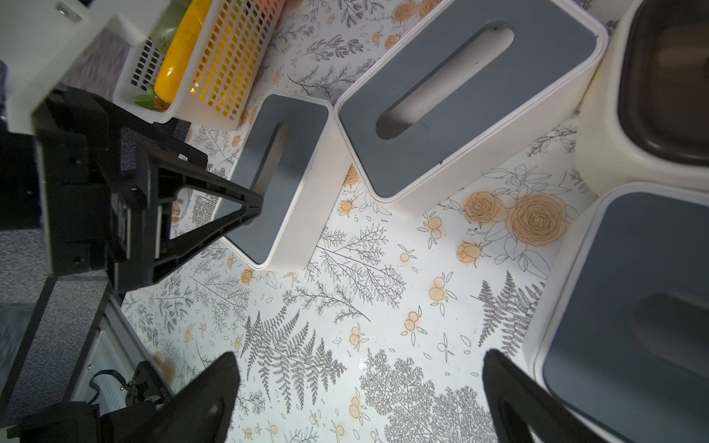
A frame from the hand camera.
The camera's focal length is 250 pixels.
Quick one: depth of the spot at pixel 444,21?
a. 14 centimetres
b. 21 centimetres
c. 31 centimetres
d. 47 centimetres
b
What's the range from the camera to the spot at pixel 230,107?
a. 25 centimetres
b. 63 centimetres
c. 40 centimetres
c
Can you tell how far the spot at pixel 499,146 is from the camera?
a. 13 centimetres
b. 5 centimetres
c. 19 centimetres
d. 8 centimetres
c
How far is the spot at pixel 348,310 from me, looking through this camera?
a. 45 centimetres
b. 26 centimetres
b
